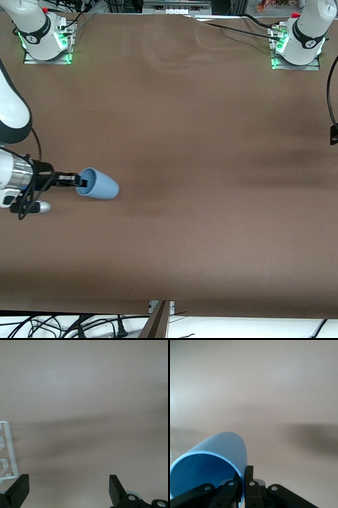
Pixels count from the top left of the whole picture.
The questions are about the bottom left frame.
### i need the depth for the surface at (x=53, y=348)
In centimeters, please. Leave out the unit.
44.7

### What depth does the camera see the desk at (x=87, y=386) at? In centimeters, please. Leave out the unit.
48.7

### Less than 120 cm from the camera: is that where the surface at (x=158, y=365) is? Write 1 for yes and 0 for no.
1

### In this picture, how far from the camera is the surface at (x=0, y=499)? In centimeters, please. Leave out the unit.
9.8

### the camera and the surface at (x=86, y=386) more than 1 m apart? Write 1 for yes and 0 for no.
0

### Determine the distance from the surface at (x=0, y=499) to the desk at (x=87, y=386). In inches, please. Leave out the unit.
17.4

